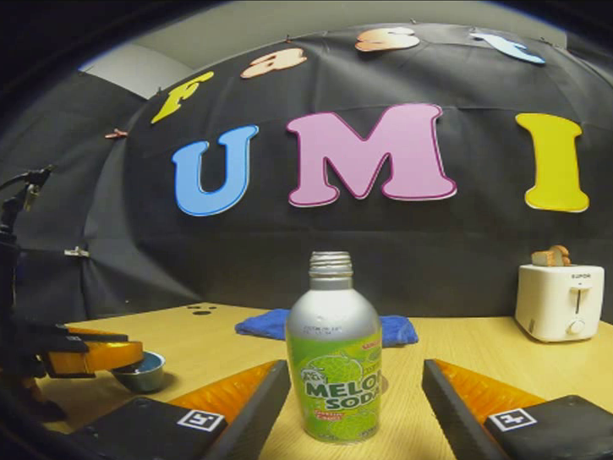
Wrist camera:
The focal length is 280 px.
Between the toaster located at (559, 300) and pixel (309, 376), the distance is 41.6 cm.
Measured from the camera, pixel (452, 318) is 52.4 cm away.
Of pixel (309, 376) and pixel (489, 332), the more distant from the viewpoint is pixel (489, 332).
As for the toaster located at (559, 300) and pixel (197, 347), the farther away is pixel (197, 347).
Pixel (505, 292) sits 47.4 cm from the camera.
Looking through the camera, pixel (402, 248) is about 57.1 cm away.
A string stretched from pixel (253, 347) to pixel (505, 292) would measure 55.5 cm.
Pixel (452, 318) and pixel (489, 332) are 13.5 cm apart.
